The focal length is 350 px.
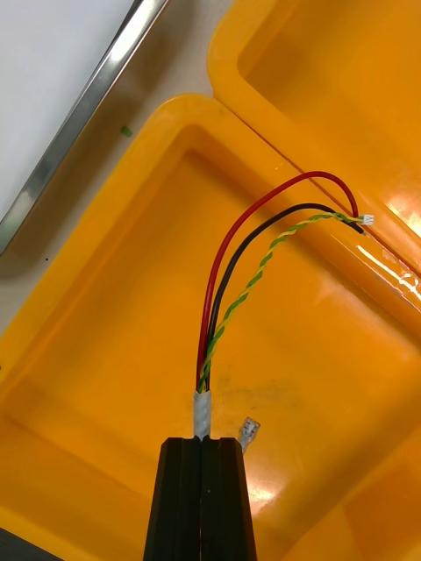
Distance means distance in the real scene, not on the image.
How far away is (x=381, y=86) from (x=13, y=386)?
354 millimetres

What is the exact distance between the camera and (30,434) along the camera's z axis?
0.949ft

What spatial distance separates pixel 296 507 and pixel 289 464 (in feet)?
0.167

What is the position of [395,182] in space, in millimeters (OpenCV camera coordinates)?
(139, -71, 249)

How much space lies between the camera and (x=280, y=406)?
0.294 metres

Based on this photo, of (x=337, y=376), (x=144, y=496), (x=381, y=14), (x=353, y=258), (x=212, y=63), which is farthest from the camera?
(x=144, y=496)

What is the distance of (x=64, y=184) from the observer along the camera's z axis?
24.5cm

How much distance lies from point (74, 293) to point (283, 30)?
0.752 feet

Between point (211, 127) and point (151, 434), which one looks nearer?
point (211, 127)

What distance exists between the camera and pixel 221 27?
0.166 meters

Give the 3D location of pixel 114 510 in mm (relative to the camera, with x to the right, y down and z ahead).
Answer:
(-73, 191, 283)

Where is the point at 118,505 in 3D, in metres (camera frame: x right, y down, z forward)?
(-0.071, 0.191, 0.290)

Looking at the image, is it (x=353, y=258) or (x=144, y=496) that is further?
(x=144, y=496)

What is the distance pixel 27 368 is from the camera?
0.276 m

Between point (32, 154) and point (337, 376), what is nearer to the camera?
point (32, 154)

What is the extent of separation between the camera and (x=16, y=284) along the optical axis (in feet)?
0.858

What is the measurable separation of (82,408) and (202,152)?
0.225 metres

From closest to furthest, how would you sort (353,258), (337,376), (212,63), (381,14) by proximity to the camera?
(212,63) < (353,258) < (381,14) < (337,376)

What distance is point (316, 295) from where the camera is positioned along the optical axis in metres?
0.269

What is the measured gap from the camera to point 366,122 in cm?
23.8

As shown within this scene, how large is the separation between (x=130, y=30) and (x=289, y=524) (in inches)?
16.56

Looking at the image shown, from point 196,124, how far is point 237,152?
0.025m

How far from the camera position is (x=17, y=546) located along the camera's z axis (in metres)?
0.291
